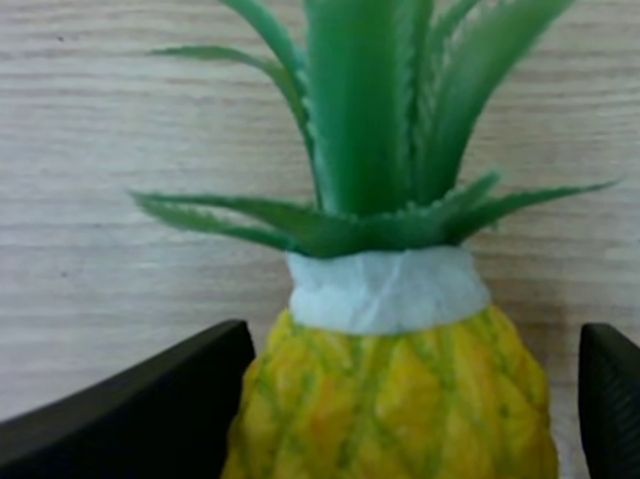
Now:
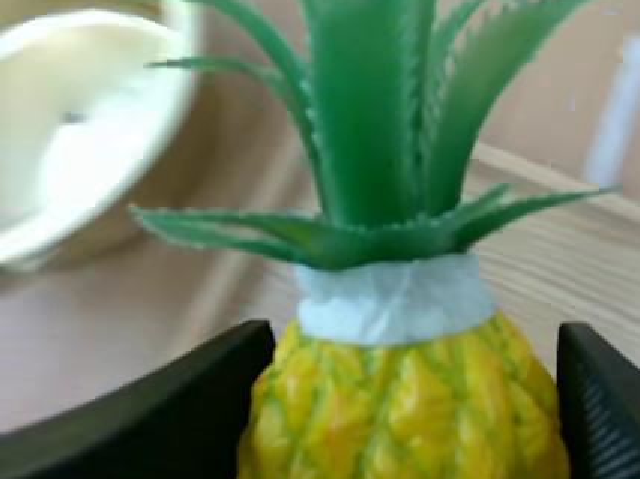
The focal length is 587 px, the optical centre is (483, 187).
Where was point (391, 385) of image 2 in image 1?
moved
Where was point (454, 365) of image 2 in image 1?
moved
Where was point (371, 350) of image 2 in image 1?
moved
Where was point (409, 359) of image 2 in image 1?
moved
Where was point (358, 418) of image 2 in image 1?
moved
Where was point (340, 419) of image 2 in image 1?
moved
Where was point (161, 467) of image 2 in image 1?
on the gripper
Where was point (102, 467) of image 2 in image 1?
on the gripper
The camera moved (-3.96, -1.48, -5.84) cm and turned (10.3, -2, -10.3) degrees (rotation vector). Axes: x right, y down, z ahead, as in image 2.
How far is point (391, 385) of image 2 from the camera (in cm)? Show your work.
Same point in image 1: it moved, so can't triangulate
Depth ~ 8.5 cm
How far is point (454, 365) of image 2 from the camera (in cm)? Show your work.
Same point in image 1: it moved, so can't triangulate
Depth ~ 8.8 cm
